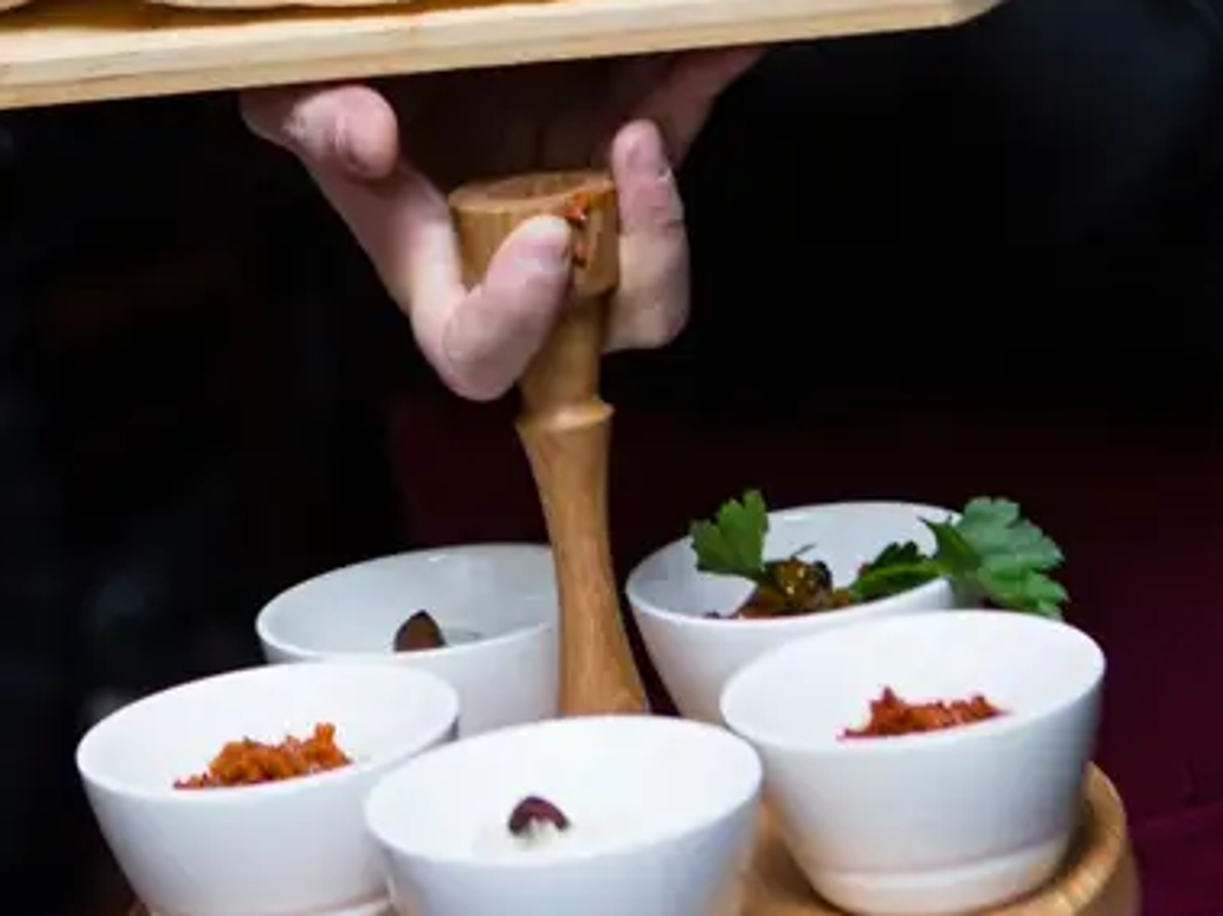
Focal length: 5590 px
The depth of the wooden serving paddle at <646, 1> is 1.29 m.
